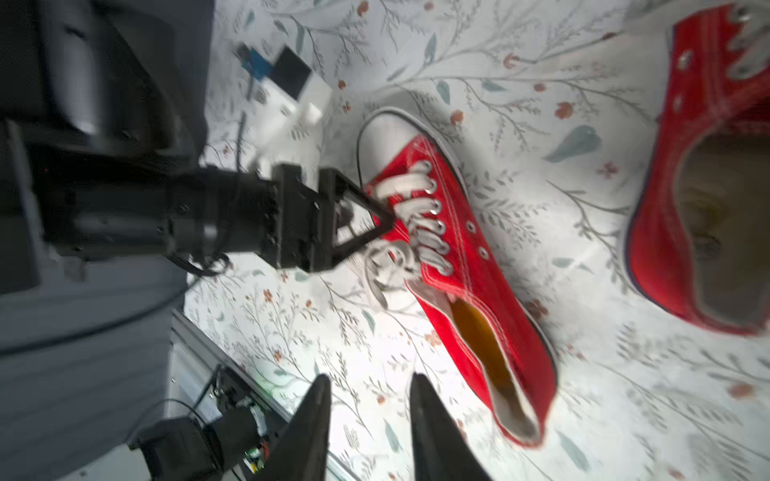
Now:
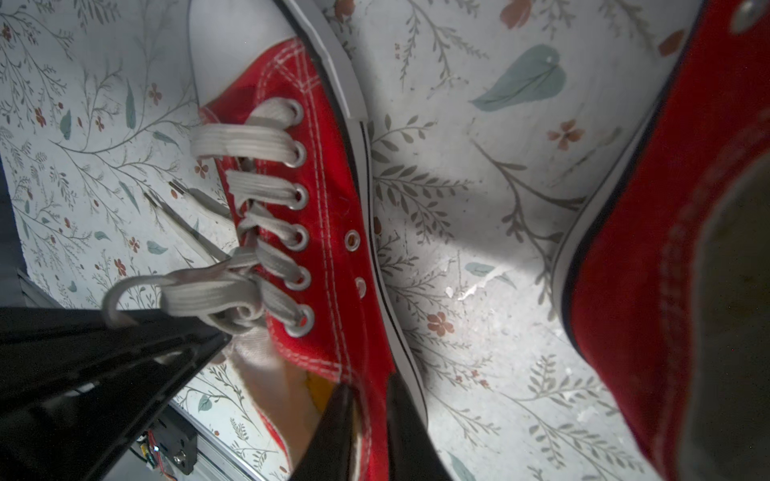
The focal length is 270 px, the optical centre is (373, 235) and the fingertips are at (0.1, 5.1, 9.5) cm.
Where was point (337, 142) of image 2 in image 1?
[452, 178]
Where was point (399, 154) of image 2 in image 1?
[495, 192]
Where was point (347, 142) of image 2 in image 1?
[457, 178]
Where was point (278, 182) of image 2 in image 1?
[425, 200]
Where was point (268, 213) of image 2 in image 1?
[422, 217]
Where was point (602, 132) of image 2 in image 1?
[632, 166]
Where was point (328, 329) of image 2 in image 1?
[460, 274]
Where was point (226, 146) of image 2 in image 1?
[395, 188]
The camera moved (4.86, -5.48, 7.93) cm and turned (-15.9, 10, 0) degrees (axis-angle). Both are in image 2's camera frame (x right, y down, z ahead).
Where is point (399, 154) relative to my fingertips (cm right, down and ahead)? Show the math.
Same point in image 1: (495, 192)
Lens distortion: small
Corrected for the turn = (495, 192) rotated by (15.9, -10, 0) degrees = (449, 115)
Disparity in x = 449 - 399 = 50 px
Pixels from centre = 449 - 373 = 76 px
Depth = (focal length * move right - pixels from centre * move ahead) / disparity = (270 * 4.86 - 76 * 7.93) / 50 = (1312.2 - 602.68) / 50 = 709.52 / 50 = 14.2 cm
Right of the camera: about 1.4 cm
Down from the camera: about -4.0 cm
From the fingertips = (right, down, depth) - fingertips = (1.4, -4.0, 14.2) - (0.1, 5.1, 9.5) = (1.3, -9.1, 4.7) cm
Would the fingertips close on that exact spot? no
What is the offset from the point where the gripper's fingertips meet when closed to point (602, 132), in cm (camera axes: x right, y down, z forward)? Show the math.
Same point in image 1: (632, 166)
Lens distortion: small
Corrected for the turn = (632, 166) rotated by (15.9, -10, 0) degrees = (575, 95)
Disparity in y = 95 - 132 = -37 px
Pixels from centre = 95 - 235 = -140 px
Depth = (focal length * move down - pixels from centre * move ahead) / disparity = (270 * (-5.48) - (-140) * 7.93) / (-37) = (-1479.6 - (-1110.2)) / (-37) = -369.4 / (-37) = 10.0 cm
Right of the camera: about 8.6 cm
Down from the camera: about -3.6 cm
From the fingertips = (right, down, depth) - fingertips = (8.6, -3.6, 10.0) - (0.1, 5.1, 9.5) = (8.5, -8.7, 0.5) cm
Would the fingertips close on that exact spot? no
